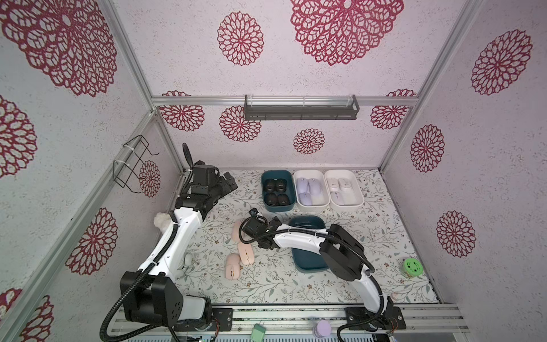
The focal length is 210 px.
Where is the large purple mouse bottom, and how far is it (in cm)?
(315, 185), 112.1 cm
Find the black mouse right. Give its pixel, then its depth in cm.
(268, 184), 113.0 cm
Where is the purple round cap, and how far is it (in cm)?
(322, 329), 65.8 cm
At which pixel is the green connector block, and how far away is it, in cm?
(258, 331), 71.1 cm
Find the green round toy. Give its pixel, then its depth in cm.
(412, 267), 83.0 cm
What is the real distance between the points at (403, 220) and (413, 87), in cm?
62.2
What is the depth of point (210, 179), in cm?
62.7
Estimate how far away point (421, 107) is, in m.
0.957
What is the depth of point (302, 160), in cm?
125.0
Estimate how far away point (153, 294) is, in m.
0.397
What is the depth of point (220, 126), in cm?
107.0
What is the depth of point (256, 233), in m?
0.734
